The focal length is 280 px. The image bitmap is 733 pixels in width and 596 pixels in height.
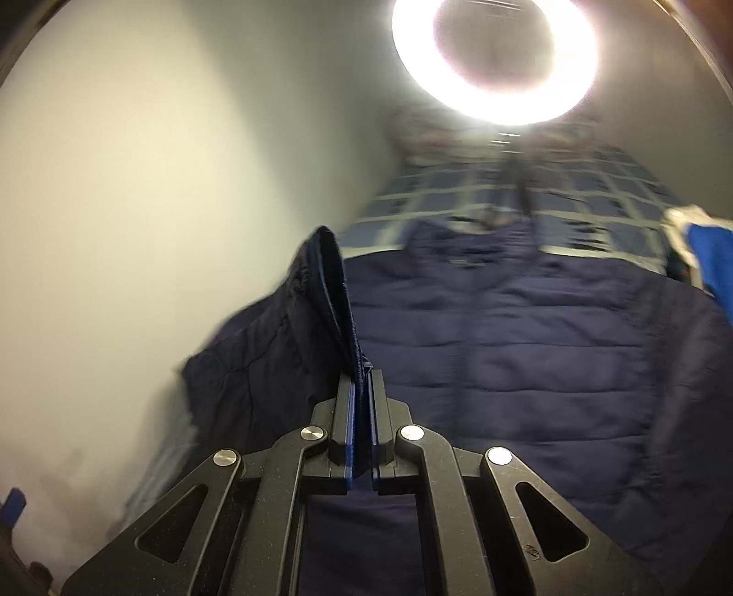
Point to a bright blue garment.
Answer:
(715, 262)

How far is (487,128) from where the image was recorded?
2.322ft

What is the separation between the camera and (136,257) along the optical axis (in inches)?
11.50

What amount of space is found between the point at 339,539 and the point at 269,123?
63.0 cm

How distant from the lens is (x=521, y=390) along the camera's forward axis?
0.210 m

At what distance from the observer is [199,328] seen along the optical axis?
393 millimetres

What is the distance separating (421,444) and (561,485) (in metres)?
0.175

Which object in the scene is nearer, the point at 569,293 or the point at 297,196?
the point at 569,293

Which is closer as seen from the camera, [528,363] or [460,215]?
[528,363]

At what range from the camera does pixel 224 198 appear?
0.407 meters

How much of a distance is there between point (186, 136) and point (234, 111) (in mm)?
113

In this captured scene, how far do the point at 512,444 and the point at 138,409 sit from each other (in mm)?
461

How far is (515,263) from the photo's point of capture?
317mm

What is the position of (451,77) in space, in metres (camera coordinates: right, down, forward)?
(0.118, -0.297, 0.267)

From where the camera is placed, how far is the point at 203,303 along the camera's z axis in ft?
1.302

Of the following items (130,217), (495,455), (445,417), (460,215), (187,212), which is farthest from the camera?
(460,215)

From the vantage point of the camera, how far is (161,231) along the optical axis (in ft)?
1.056

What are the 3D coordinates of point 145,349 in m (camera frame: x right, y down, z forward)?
(-0.306, 0.065, 0.311)
